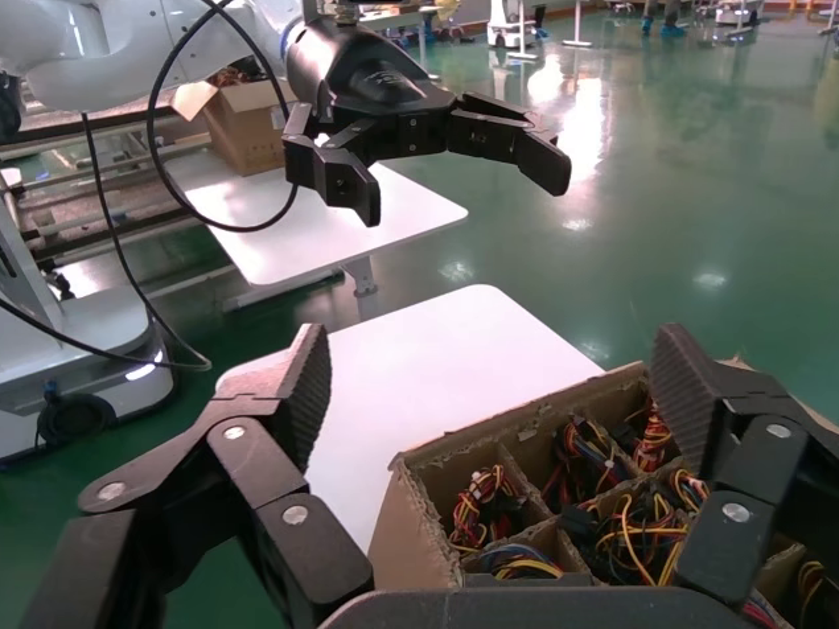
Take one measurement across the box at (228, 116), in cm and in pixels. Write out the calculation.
Physical size ≈ 23.5 cm
Opposite edges: (228, 87), (229, 165)
Apparent size = √((229 − 228)² + (165 − 87)²) = 78 px
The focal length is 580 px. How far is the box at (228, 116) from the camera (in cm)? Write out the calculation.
Depth = focal length × physical size / apparent size = 580 × 23.5 / 78 = 174.7 cm
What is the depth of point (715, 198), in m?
2.84
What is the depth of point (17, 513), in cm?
149.4
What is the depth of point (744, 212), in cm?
271.1
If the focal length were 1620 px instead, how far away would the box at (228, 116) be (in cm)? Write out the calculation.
Depth = focal length × physical size / apparent size = 1620 × 23.5 / 78 = 488.1 cm
